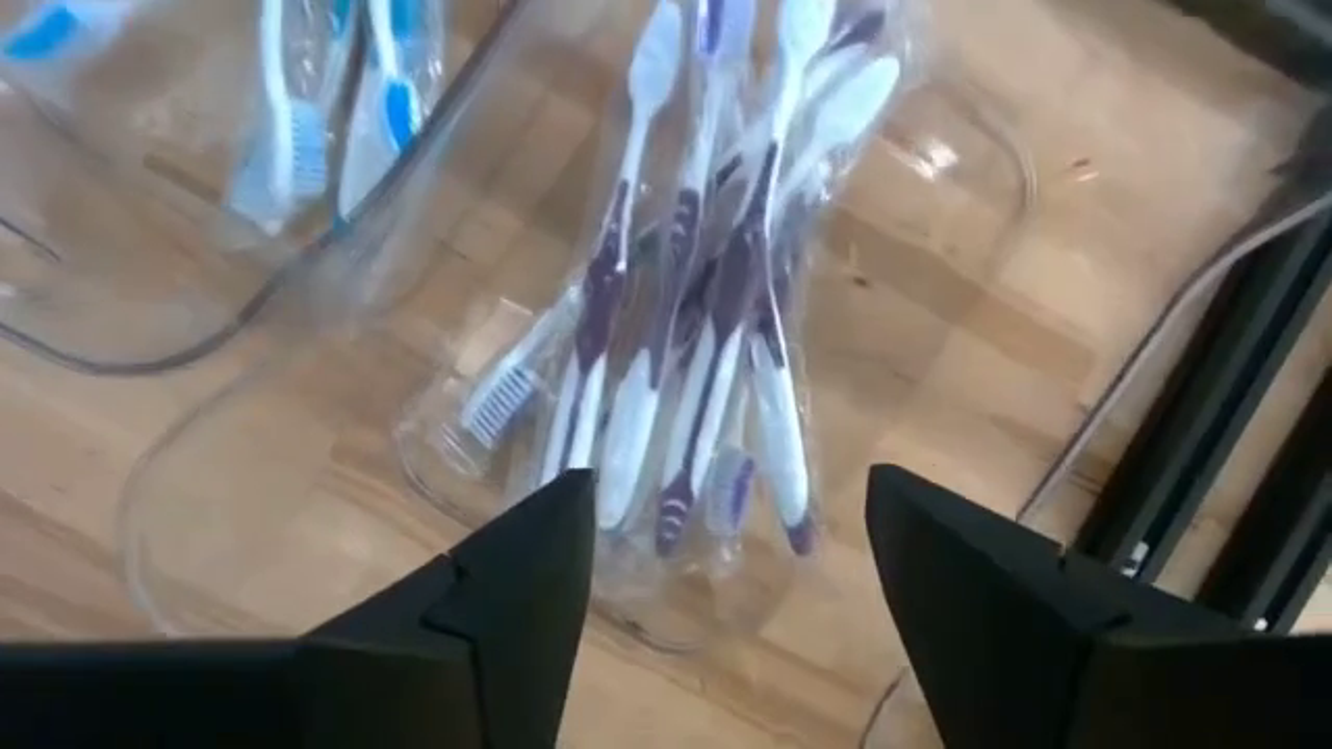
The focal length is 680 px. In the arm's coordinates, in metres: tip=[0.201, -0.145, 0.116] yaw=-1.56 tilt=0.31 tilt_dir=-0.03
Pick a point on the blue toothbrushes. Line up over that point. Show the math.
Blue toothbrushes: pixel (313, 125)
Spot straight below the gripper: (706, 411)
Error right in the picture ≈ -0.116 m
Error up in the picture ≈ 0.084 m
Picture right, in the arm's axes = (cos(yaw), sin(yaw)) = (cos(-1.56), sin(-1.56)) = (0.011, -1.000)
Picture up, in the arm's axes = (-sin(yaw), cos(yaw)) = (1.000, 0.011)
Move = error right × picture right + error up × picture up = -0.116 × (0.011, -1.000) + 0.084 × (1.000, 0.011) = (0.083, 0.117) m
Goal = tip + move = (0.201, -0.145) + (0.083, 0.117) = (0.284, -0.028) m
Length of the move = √(0.083² + 0.117²) = 0.143 m
Lined up before the move (within 0.02 m)? 0.143 ≥ 0.02, so no
